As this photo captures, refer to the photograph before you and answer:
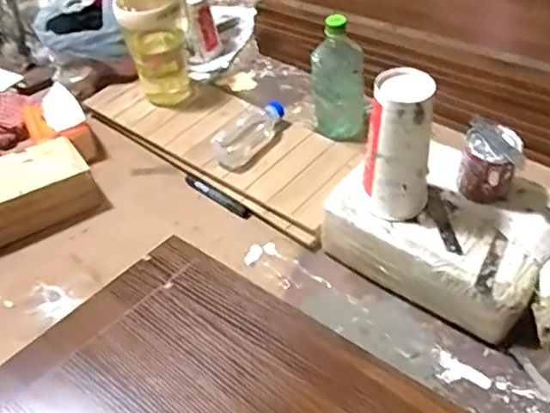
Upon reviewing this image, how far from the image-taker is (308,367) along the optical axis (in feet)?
1.900

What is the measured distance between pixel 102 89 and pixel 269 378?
0.762 m

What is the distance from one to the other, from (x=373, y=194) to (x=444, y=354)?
21.2 centimetres

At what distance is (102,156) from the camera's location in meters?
1.023

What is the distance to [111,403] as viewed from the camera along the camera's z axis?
558 mm

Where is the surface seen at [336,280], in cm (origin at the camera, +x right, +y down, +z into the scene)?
(8.4, 10.0, 78.9)

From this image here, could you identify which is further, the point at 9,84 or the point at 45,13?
the point at 9,84

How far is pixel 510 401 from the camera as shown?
0.655 meters

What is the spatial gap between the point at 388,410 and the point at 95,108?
2.662ft

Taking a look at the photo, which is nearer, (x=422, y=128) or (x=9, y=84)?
(x=422, y=128)

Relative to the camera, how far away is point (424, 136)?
648mm

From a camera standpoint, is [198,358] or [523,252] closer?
[198,358]

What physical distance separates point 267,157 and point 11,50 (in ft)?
2.280

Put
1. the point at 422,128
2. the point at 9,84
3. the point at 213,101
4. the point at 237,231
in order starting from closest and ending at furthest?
the point at 422,128
the point at 237,231
the point at 213,101
the point at 9,84

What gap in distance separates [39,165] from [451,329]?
638 mm

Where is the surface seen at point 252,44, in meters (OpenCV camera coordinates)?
(-0.048, -0.344, 1.232)

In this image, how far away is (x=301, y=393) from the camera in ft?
1.828

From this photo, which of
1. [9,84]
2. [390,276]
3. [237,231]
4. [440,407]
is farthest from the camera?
[9,84]

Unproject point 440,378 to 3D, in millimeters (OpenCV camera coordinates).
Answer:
(194, 201, 678)

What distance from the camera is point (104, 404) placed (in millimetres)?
554

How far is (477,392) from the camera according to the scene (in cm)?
66.5

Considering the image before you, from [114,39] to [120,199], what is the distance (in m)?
0.326

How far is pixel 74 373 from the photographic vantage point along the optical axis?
22.78 inches
